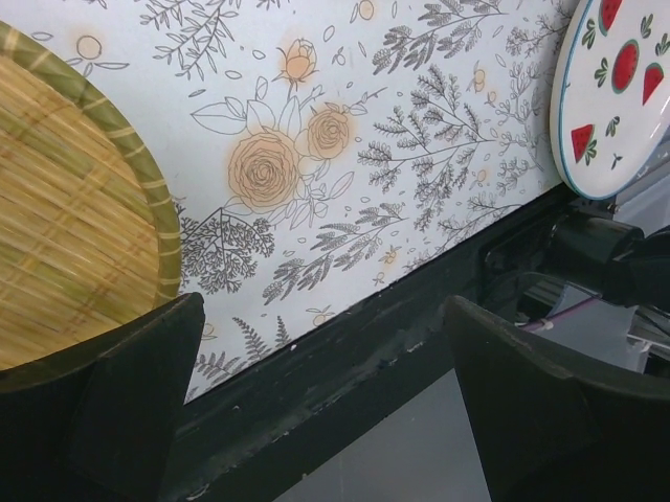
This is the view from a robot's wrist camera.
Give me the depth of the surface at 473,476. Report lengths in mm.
Around 479 millimetres.
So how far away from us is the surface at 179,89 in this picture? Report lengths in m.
I'd say 0.175 metres.
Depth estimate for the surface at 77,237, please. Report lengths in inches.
Its depth is about 6.4 inches.
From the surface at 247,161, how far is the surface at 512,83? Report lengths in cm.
Roughly 20.3 centimetres.
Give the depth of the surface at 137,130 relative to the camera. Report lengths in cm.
Roughly 17.2 centimetres from the viewpoint.
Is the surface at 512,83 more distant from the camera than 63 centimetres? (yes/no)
no
